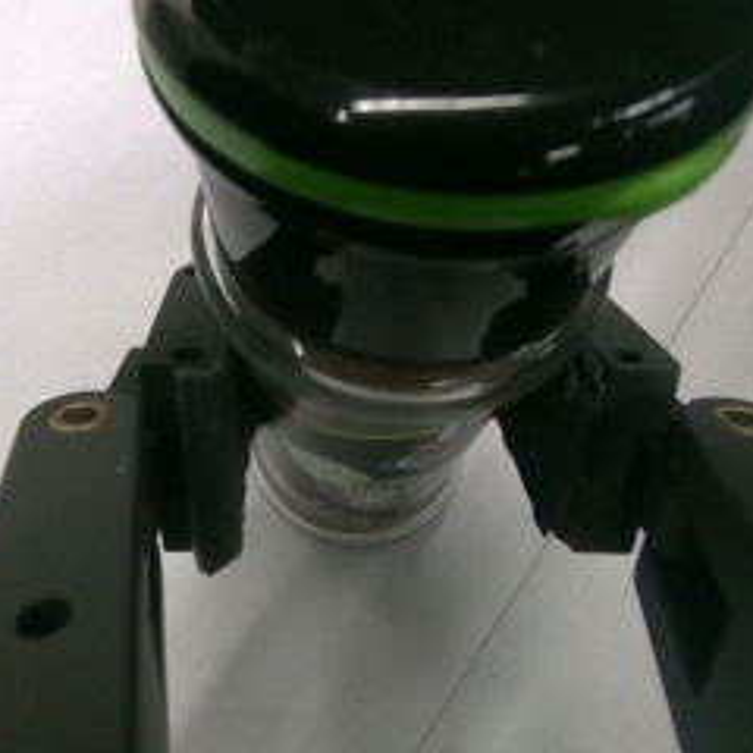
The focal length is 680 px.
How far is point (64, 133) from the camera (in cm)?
17.2
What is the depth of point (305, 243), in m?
0.041
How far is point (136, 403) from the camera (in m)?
0.071
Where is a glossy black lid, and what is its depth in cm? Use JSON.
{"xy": [434, 98], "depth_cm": 3.2}
